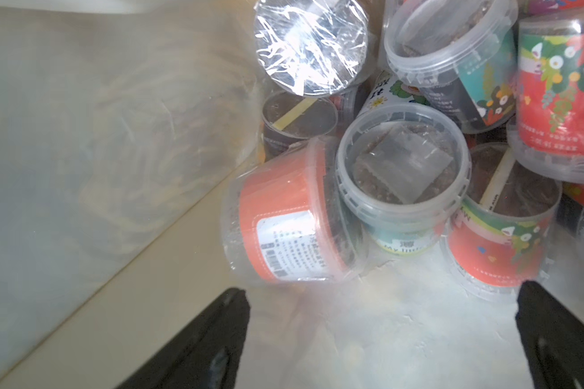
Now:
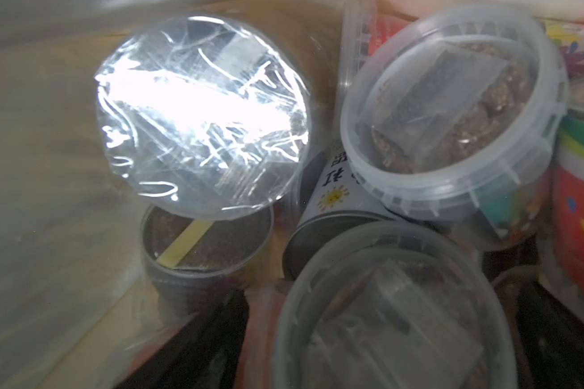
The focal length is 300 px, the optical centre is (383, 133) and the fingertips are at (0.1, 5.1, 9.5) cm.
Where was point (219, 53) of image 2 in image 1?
out of view
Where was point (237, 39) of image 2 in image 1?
out of view
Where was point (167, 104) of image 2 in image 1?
[290, 26]
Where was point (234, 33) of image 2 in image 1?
out of view
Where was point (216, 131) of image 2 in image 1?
[315, 42]
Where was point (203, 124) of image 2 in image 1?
[308, 37]
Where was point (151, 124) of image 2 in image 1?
[281, 37]
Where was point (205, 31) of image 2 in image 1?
out of view
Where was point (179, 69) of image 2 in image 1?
[297, 5]
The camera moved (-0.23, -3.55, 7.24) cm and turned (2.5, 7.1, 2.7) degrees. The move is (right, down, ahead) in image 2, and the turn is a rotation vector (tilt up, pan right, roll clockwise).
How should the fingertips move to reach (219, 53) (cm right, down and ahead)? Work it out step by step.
Same point in image 1: out of view, so can't triangulate
Depth ≈ 9.8 cm
Right of the camera ≈ -5.4 cm
Down from the camera ≈ -2.4 cm
Offset = (right, down, depth) − fingertips = (-5.4, -2.4, 9.8) − (0.1, 5.1, 9.5) = (-5.5, -7.5, 0.3) cm
Between the fingers? no
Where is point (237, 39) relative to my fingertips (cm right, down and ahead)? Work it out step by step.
Same point in image 1: out of view, so can't triangulate
Depth ≈ 9.6 cm
Right of the camera ≈ -4.7 cm
Down from the camera ≈ -2.8 cm
Offset = (right, down, depth) − fingertips = (-4.7, -2.8, 9.6) − (0.1, 5.1, 9.5) = (-4.8, -7.9, 0.1) cm
Between the fingers? no
